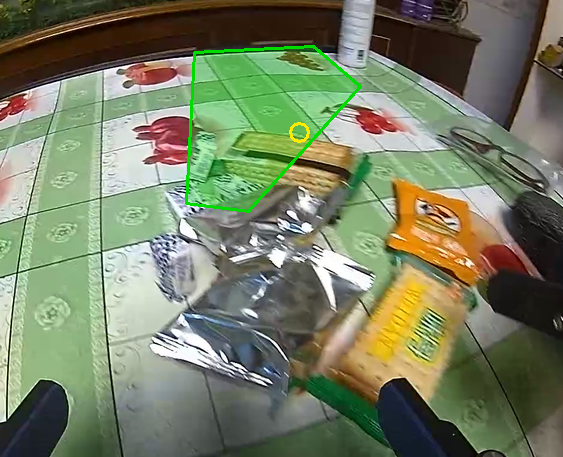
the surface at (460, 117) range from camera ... 37 centimetres.
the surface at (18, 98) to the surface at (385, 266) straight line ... 49 centimetres.
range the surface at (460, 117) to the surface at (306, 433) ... 37 centimetres.
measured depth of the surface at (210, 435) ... 14 centimetres.
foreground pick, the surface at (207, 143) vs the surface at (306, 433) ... The surface at (306, 433).
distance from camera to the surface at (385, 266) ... 23 centimetres.
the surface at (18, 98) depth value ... 39 centimetres.
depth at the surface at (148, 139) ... 31 centimetres.
